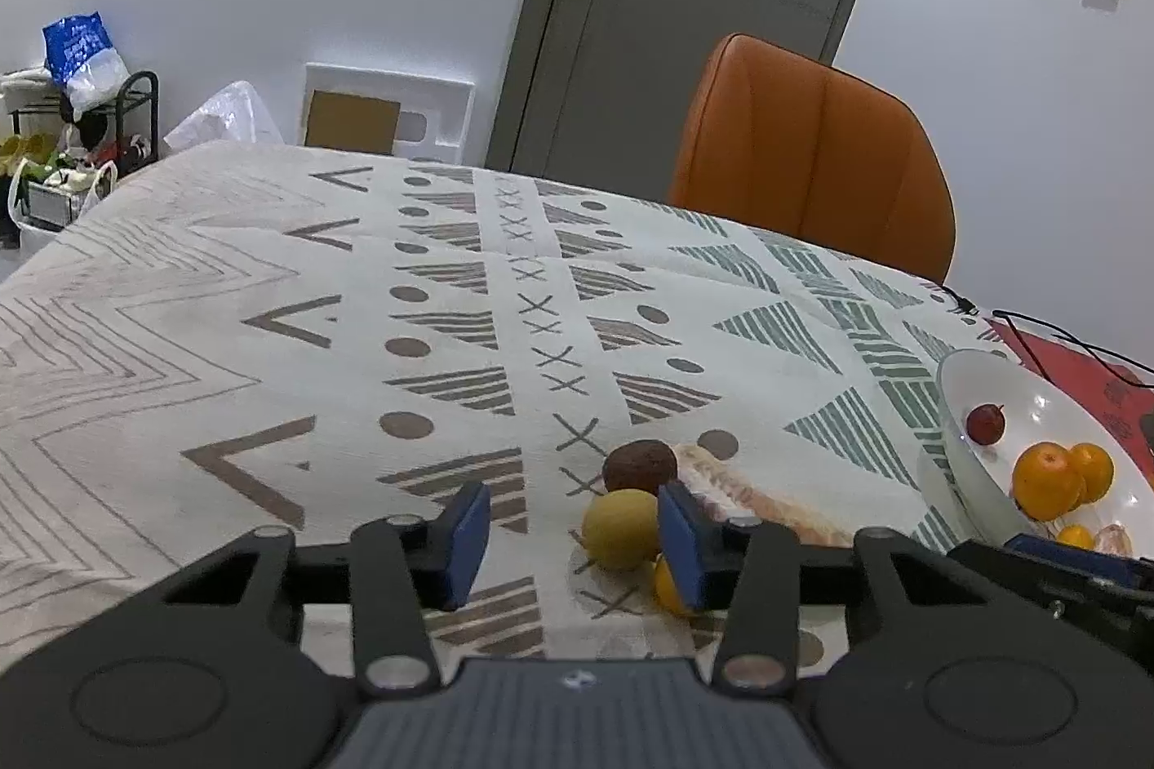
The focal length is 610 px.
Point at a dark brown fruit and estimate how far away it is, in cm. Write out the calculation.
Position in the image: (635, 466)
Edges: (602, 467), (676, 467)
Apparent size = 676 − 602 = 74 px
Physical size ≈ 2.6 cm
Depth = focal length × physical size / apparent size = 610 × 2.6 / 74 = 21.4 cm
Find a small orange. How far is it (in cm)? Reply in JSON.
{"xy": [1048, 484], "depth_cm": 24.0}
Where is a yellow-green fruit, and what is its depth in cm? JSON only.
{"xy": [622, 540], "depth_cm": 18.0}
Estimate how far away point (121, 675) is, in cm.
4.8
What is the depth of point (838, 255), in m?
0.503
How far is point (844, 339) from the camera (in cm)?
36.0
